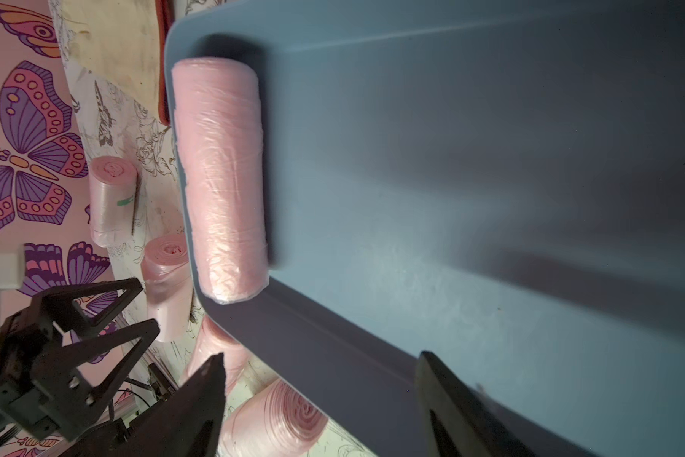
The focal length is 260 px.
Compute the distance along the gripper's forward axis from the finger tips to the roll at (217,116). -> 3.4in
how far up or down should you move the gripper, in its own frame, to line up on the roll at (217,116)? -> 2.9in up
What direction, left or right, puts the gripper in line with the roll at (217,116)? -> Left
